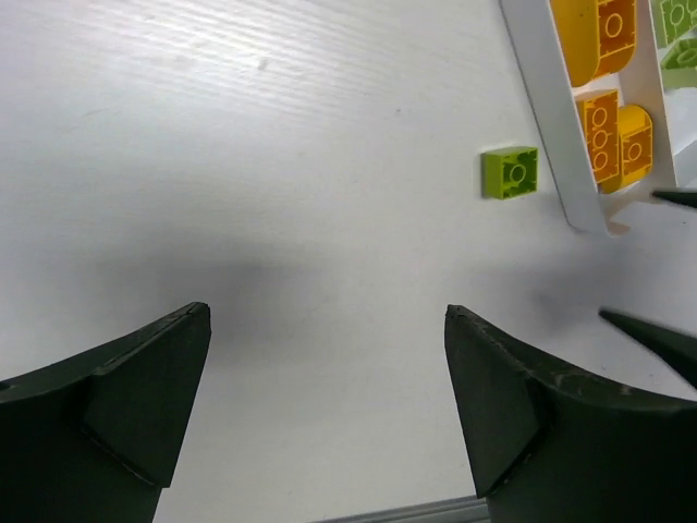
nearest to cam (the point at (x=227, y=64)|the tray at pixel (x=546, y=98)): The point at (x=227, y=64).
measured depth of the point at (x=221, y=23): 22.9 centimetres.
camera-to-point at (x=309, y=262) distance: 29.1 centimetres.
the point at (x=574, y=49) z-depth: 27.3 centimetres.
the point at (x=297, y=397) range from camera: 32.2 centimetres.
